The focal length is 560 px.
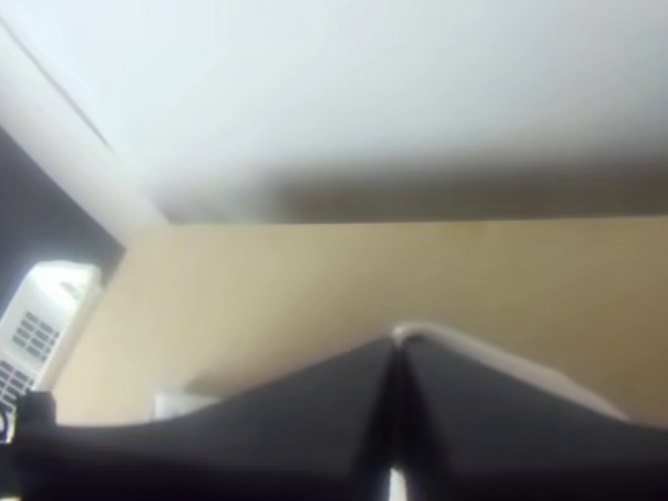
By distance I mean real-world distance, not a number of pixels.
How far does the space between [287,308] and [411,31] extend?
0.344 meters

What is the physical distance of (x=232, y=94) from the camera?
86.4 centimetres

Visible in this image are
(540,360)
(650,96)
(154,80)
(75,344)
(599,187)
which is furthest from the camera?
(154,80)

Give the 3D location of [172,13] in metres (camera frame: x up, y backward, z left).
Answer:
(0.346, -0.757, 0.250)

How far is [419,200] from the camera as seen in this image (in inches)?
34.86

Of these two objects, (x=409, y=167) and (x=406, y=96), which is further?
(x=409, y=167)

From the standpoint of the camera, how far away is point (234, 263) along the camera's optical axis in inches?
27.60

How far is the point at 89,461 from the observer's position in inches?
1.60

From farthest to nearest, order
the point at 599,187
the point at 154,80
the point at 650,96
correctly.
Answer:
the point at 154,80
the point at 599,187
the point at 650,96

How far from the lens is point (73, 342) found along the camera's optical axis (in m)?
0.805

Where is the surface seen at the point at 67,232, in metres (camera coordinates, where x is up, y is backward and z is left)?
(0.045, -1.750, 0.914)

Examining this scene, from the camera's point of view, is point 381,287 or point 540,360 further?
point 381,287

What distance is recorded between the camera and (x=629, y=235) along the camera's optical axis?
42.1cm

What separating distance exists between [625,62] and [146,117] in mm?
879

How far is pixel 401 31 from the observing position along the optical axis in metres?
0.614

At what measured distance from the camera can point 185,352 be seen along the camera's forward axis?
64.5 cm

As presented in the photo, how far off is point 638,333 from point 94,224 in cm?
183.6

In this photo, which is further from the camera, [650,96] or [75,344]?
[75,344]

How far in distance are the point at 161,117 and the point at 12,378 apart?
661 mm

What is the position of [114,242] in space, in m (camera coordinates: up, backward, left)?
(0.018, -1.886, 0.787)

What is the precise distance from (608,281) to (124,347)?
606 millimetres

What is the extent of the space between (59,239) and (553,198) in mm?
1592

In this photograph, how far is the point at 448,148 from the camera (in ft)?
2.470
